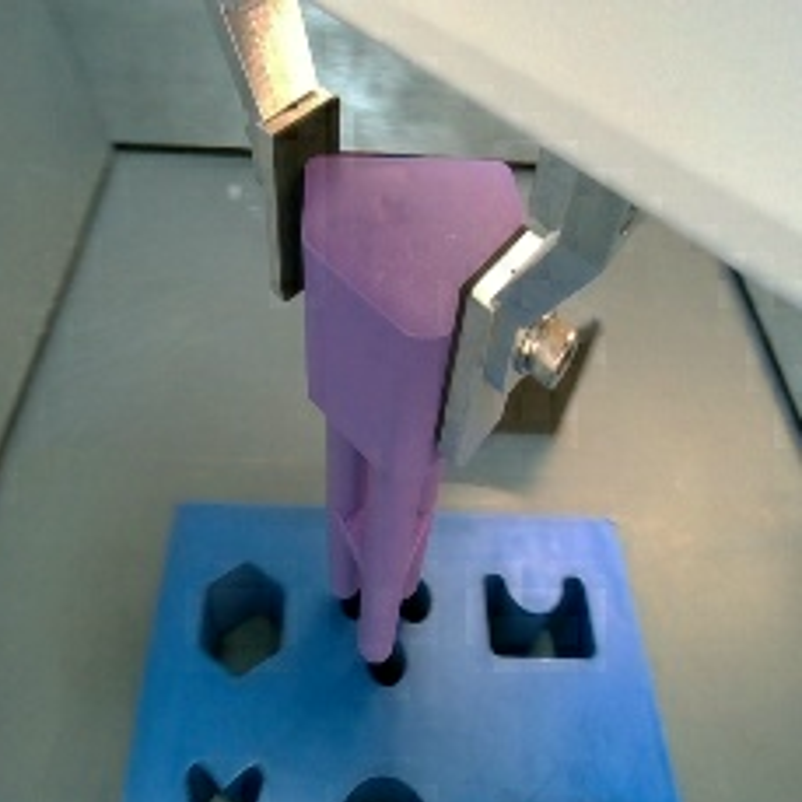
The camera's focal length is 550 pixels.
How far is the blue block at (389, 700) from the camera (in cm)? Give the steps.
Actual size ≈ 22.4 cm
Edges: (141, 700), (653, 700)
Size in the image = 653 − 141 = 512 px
Depth = focal length × actual size / size in the image = 550 × 22.4 / 512 = 24.1 cm
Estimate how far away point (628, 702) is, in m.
0.240
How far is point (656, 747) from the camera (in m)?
0.232
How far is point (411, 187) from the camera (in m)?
0.151
